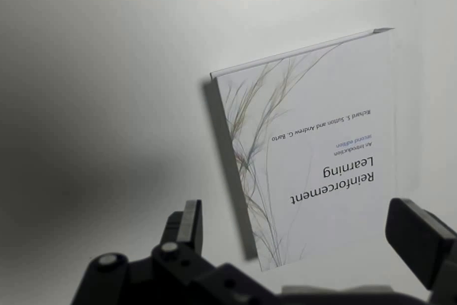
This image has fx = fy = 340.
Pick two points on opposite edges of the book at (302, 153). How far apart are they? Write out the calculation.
True size ≈ 17.8 cm
Opposite edges: (236, 169), (394, 131)
Size in the image = √((394 - 236)² + (169 - 131)²) = 163 px
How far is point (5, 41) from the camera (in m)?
0.303
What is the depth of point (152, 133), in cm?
35.6
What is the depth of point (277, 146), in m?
0.347
